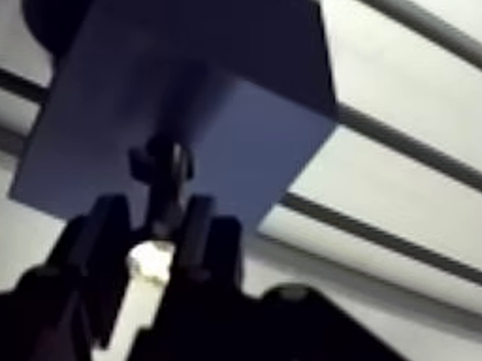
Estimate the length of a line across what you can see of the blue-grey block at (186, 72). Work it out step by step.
Real size ≈ 7.8 cm
Edge pixels: (56, 64), (332, 83)
Size in pixels = sqrt((332 - 56)^2 + (83 - 64)^2) = 277 px
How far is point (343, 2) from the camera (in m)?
0.252
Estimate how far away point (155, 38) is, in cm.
17.9
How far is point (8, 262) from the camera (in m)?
0.316
